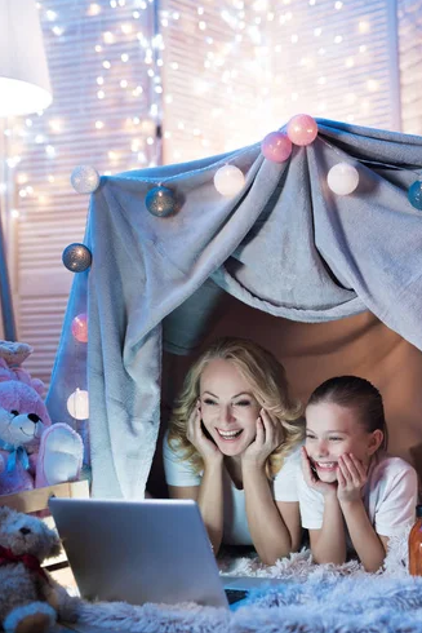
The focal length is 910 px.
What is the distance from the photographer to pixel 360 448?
76.2 inches

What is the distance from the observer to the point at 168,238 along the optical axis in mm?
2042

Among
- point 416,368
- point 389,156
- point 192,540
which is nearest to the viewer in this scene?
point 192,540

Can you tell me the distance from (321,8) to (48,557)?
324 centimetres

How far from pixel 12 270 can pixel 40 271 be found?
0.38 feet

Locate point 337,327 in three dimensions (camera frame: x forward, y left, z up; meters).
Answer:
(2.40, -0.34, -0.03)

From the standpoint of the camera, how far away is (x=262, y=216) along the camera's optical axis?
1975mm

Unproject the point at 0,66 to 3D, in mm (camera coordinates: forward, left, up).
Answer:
(2878, 659, 782)

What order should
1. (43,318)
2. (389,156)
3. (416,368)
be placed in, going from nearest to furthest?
1. (389,156)
2. (416,368)
3. (43,318)

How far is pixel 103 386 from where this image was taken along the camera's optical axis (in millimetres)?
2108

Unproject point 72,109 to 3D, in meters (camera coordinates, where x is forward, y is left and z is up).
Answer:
(3.80, 0.57, 0.86)

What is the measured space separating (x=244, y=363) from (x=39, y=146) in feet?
6.72

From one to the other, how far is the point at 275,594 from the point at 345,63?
117 inches

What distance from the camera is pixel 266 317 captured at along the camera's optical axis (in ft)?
8.01

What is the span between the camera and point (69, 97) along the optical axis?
3.80 metres

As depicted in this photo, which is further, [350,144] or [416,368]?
[416,368]

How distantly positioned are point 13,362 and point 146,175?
0.55 meters

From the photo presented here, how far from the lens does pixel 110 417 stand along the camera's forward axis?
6.85 ft

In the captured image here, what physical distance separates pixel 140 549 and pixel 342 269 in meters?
0.69

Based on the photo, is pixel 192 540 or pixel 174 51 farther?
pixel 174 51

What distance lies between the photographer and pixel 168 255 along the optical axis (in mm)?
2033

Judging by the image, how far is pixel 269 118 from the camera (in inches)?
170

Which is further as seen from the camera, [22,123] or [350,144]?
[22,123]
